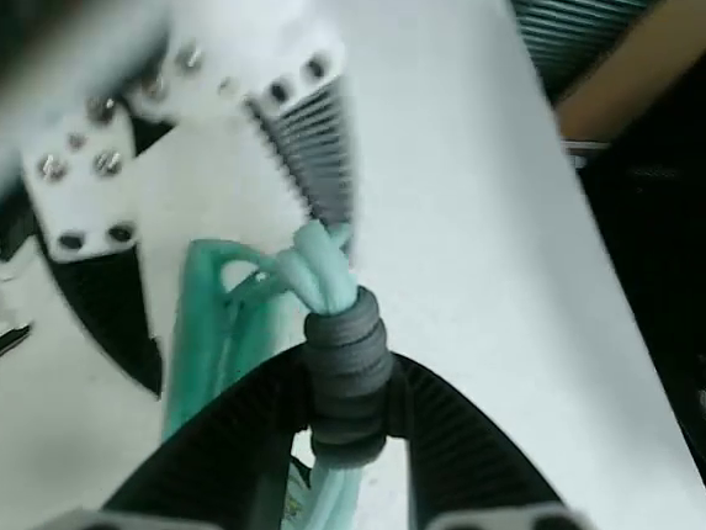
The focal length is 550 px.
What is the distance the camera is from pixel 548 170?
582mm

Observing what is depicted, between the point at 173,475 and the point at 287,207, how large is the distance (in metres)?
0.342

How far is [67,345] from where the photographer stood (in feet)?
1.049

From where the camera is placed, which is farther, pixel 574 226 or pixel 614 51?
pixel 614 51

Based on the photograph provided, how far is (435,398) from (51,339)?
0.903ft

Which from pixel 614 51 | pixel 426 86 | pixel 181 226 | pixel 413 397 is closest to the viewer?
pixel 413 397

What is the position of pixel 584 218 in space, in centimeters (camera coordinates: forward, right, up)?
(58.2, 24.5, 4.9)

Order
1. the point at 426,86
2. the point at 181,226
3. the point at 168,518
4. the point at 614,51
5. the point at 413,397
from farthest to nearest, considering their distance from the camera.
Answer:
the point at 614,51
the point at 426,86
the point at 181,226
the point at 413,397
the point at 168,518

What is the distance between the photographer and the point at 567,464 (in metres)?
0.457

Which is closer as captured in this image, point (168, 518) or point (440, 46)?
point (168, 518)

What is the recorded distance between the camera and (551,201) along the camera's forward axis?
1.860 feet

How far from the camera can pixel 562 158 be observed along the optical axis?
23.61 inches

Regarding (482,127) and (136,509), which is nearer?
(136,509)

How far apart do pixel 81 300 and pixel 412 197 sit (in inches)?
13.91

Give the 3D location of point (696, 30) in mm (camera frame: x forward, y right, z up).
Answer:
(1099, 689, 471)

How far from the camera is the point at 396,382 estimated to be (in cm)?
12.2

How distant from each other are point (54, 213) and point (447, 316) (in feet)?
1.155

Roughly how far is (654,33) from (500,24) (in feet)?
2.195

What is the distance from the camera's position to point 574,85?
4.080 feet

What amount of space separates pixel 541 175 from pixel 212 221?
351 millimetres

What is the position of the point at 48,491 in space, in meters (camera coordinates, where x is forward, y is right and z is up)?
(0.291, -0.157, -0.117)

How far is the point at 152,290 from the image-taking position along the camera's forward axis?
14.24 inches

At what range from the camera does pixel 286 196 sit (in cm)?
42.5
